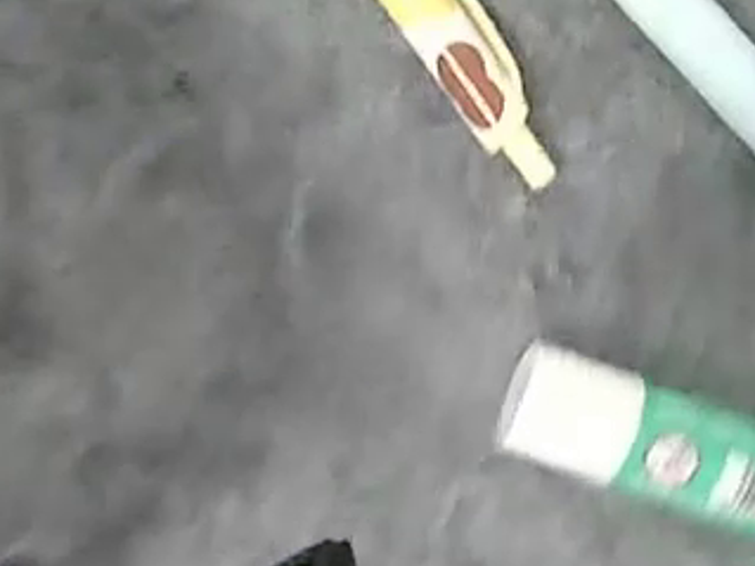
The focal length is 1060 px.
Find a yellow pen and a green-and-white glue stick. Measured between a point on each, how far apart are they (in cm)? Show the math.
Yellow pen: pixel (415, 5), depth ≈ 20.0 cm
Green-and-white glue stick: pixel (723, 467), depth ≈ 20.2 cm
Gap across the image ≈ 10.4 cm
Depth gap = 20.2 − 20.0 = 0.2 cm
Distance = √(gap across the image² + depth gap²) = √(10.4² + 0.2²) = 10.4 cm
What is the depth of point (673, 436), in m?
0.201
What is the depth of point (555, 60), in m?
0.207
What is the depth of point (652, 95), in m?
0.208
